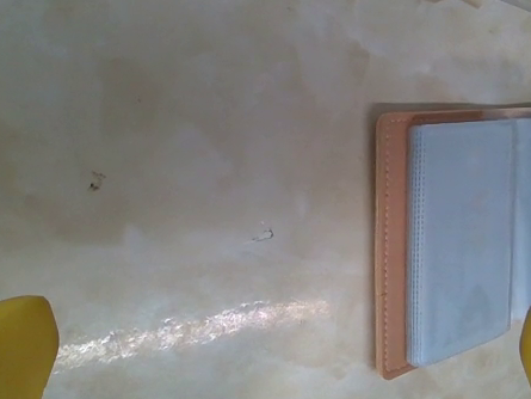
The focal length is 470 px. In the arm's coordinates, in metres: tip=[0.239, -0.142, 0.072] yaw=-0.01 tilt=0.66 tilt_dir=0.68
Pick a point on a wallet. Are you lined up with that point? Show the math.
Wallet: at (495, 198)
Spot straight below the gripper: (186, 253)
Error right in the picture ≈ 0.131 m
Error up in the picture ≈ 0.009 m
Picture right, in the arm's axes = (cos(yaw), sin(yaw)) = (cos(-0.01), sin(-0.01)) = (1.000, -0.010)
Picture up, in the arm's axes = (-sin(yaw), cos(yaw)) = (0.010, 1.000)
Move = error right × picture right + error up × picture up = 0.131 × (1.000, -0.010) + 0.009 × (0.010, 1.000) = (0.131, 0.008) m
Goal = tip + move = (0.239, -0.142) + (0.131, 0.008) = (0.370, -0.134) m
Length of the move = √(0.131² + 0.008²) = 0.131 m
Lined up (within 0.02 m)? 0.131 ≥ 0.02, so no
